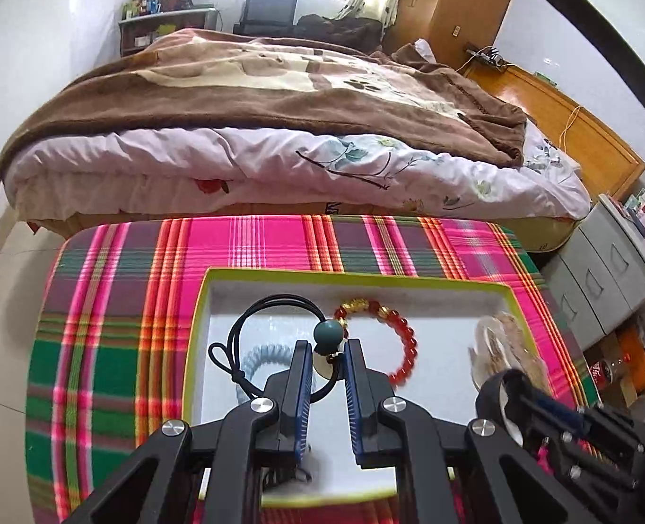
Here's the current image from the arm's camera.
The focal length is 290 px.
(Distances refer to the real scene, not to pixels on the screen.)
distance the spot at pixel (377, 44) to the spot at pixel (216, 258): 2518 mm
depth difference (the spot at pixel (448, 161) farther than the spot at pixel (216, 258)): 361 mm
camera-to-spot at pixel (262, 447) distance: 65 mm
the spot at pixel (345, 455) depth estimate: 157 mm
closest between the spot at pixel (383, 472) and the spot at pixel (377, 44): the spot at pixel (383, 472)
